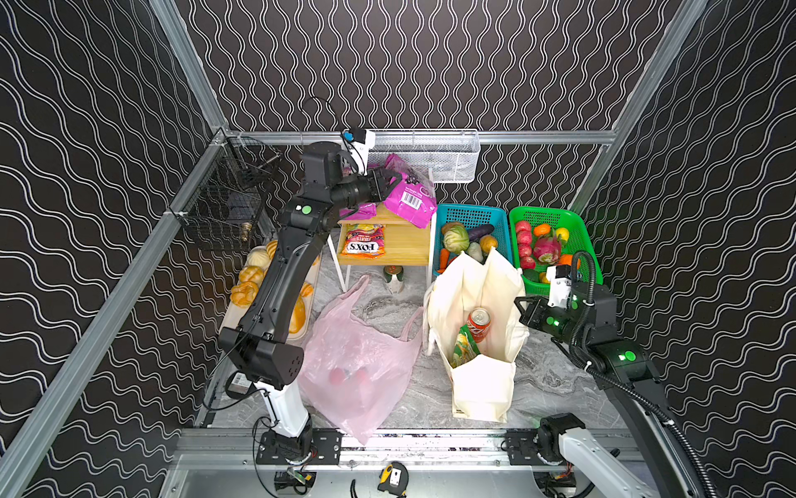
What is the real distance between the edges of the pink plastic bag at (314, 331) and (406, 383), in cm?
29.9
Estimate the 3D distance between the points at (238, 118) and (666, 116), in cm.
116.4
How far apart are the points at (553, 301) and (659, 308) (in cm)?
38.8
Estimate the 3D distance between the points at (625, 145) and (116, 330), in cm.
134.0
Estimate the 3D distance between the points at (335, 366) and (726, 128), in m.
1.050
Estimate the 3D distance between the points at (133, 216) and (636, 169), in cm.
125.9
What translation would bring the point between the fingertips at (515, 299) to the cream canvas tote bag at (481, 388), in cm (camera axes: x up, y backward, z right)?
-18.4, 6.5, -9.5
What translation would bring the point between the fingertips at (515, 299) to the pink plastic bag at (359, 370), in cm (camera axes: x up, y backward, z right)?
-22.1, -15.3, -38.6
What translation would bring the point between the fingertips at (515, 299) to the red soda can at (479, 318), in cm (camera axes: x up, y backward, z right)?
-7.1, -13.2, -5.0
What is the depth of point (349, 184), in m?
0.593
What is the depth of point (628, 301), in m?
0.906
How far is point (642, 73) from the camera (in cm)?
82.4
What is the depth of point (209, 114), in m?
0.879
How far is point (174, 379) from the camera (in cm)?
76.3
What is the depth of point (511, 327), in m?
0.707
